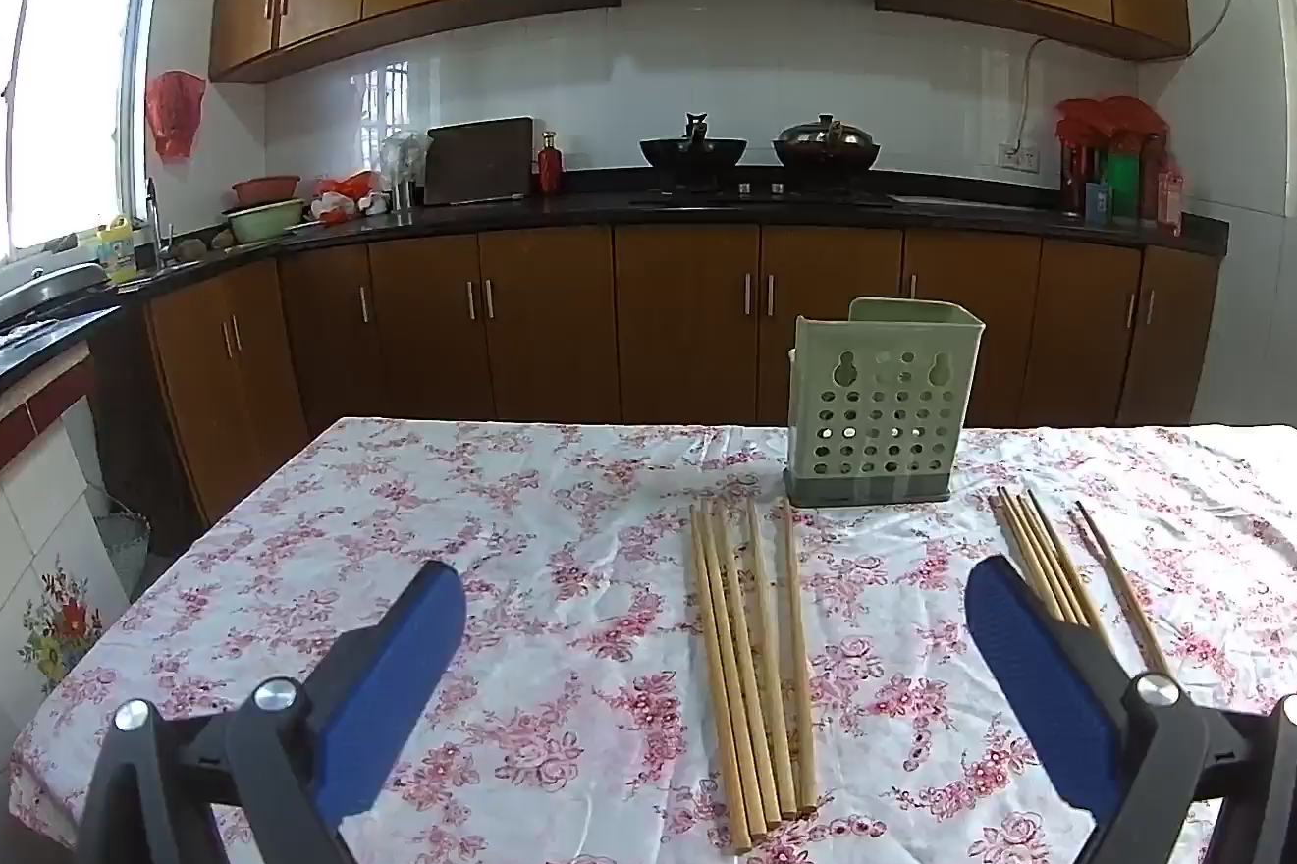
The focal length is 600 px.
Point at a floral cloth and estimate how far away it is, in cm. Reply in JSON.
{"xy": [525, 546], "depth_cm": 38.4}
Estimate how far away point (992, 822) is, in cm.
19.0
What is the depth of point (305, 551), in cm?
35.1
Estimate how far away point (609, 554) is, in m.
0.379
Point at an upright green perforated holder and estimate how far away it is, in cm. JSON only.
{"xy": [881, 411], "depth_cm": 41.2}
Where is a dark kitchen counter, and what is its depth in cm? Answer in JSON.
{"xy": [723, 205], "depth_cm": 148.3}
